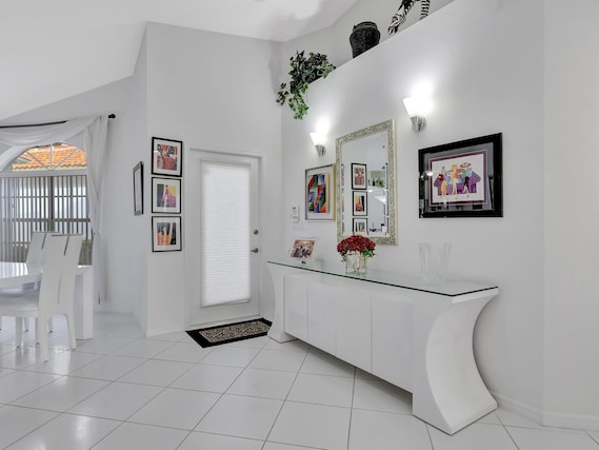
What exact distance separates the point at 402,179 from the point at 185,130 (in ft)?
7.86

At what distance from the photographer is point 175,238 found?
3.59 m

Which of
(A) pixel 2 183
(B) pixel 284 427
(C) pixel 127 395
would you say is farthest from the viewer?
(A) pixel 2 183

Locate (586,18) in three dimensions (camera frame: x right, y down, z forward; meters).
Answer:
(1.59, -1.14, 1.84)

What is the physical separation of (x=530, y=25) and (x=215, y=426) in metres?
2.97

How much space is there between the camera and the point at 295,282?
3148 millimetres

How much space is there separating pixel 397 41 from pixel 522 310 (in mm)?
2211

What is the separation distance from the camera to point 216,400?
2.19 meters

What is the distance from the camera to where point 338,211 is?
3332 millimetres

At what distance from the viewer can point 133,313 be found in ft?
13.9

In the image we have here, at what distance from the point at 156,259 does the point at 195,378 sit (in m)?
1.46

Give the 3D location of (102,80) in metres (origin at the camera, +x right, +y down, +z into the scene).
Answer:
(-2.63, -1.93, 4.35)

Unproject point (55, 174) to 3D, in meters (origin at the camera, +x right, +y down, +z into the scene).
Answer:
(-3.57, -0.74, 4.75)

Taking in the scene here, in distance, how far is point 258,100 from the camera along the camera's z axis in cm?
405

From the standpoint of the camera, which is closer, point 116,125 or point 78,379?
point 78,379

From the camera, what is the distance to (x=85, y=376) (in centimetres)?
252

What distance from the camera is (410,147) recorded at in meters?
2.65

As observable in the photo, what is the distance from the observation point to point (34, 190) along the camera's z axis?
15.8 feet

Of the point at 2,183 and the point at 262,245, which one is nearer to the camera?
the point at 262,245

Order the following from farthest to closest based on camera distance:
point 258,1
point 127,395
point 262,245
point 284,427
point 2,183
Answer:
point 2,183 → point 262,245 → point 258,1 → point 127,395 → point 284,427

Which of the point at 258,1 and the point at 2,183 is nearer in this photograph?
the point at 258,1

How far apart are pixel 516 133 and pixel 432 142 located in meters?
0.57

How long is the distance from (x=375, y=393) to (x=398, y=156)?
1821 mm
